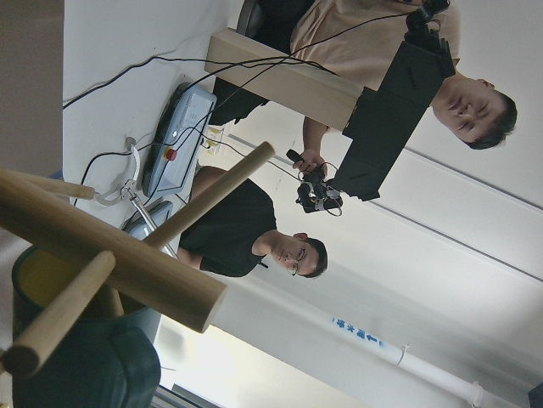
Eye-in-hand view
**Question:** How far is point (3,205) from where the picture was taken? Tell me briefly.
**Answer:** It's about 0.18 m away.

**Question:** Depth to point (302,357), please. Tell me briefly.
**Answer:** It's about 2.61 m away.

**Question:** Which is at less depth: point (314,201) or point (449,314)? Tell me briefly.
**Answer:** Closer: point (314,201)

**Question:** depth of point (281,25)
Tell me briefly.
**Answer:** Roughly 1.32 m from the viewpoint.

**Question:** What's the z-distance of point (426,195) from the camera? Tell me briefly.
**Answer:** Point (426,195) sits about 2.37 m away.

**Question:** Estimate the camera's range to point (453,120). Tell me briefly.
**Answer:** Looks like 1.28 m.

